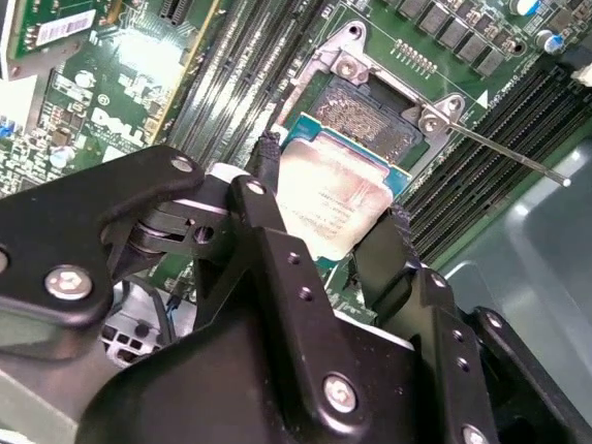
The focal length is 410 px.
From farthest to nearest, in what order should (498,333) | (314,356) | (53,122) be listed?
(53,122), (498,333), (314,356)

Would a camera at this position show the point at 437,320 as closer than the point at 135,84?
Yes

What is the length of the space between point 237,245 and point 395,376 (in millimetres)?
44

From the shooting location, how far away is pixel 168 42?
0.584ft

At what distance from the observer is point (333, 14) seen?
0.550 ft

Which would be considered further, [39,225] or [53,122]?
[53,122]

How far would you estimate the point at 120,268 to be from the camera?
0.309 ft

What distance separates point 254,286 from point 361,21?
133mm

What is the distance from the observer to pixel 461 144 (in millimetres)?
197

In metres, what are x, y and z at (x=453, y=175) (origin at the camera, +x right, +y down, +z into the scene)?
(0.078, -0.024, 0.205)

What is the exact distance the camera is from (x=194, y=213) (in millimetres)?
100

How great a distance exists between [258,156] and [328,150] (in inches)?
0.91

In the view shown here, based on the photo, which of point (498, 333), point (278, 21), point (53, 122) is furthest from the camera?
point (53, 122)

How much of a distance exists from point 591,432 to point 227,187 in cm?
10.2

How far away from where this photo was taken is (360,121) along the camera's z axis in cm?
19.0

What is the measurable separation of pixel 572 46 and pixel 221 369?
18.2 centimetres

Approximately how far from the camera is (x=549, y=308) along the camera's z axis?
17.0 cm

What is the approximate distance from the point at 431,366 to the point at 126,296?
0.816 ft

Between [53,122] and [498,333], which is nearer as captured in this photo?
[498,333]

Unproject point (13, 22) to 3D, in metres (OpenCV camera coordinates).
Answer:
(-0.076, -0.054, 0.109)

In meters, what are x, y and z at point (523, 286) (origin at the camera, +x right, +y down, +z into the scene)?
(0.104, 0.030, 0.187)

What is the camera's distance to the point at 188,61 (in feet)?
0.491

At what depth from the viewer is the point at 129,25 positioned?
0.572 ft
